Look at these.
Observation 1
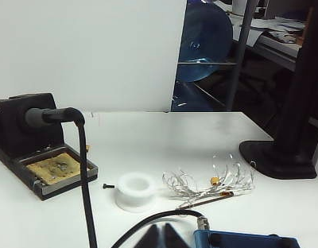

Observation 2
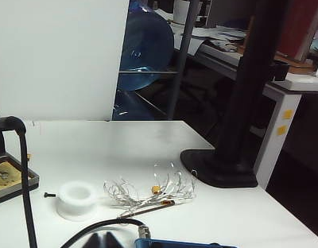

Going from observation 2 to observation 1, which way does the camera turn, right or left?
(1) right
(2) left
2
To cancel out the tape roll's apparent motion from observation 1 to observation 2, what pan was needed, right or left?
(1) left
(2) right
1
